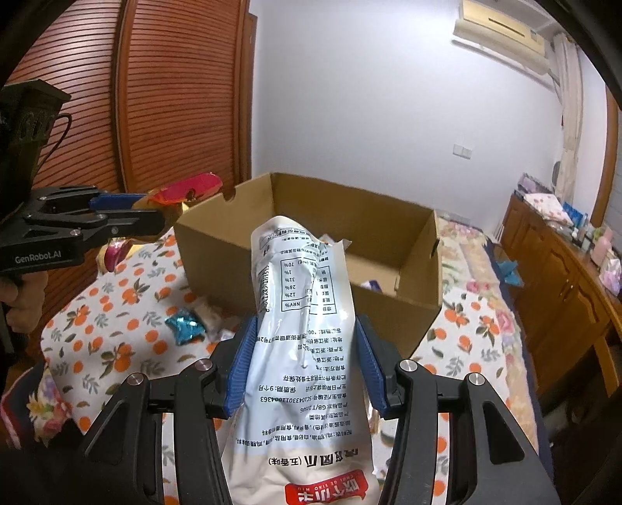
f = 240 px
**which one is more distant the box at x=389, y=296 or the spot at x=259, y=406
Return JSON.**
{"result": "box at x=389, y=296"}

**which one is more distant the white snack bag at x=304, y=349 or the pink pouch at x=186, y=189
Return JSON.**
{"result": "pink pouch"}

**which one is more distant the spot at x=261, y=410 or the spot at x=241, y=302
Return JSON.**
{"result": "spot at x=241, y=302"}

